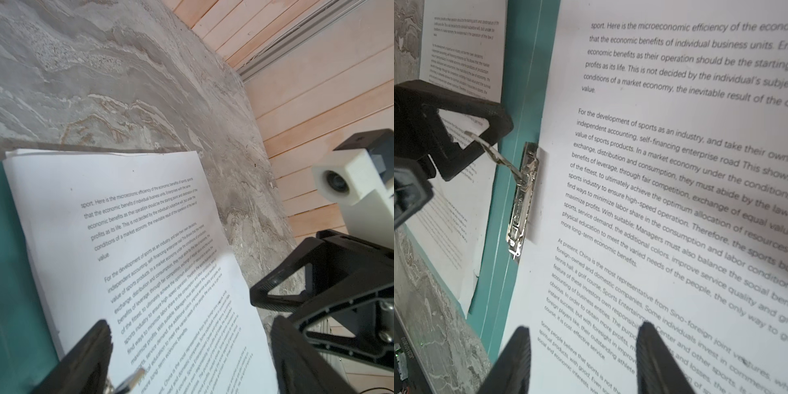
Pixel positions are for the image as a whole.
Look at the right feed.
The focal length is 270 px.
> how far from the clip @ (521, 199) are the gripper tips right now
Give it in meters. Roughly is fine. Number only.
0.13
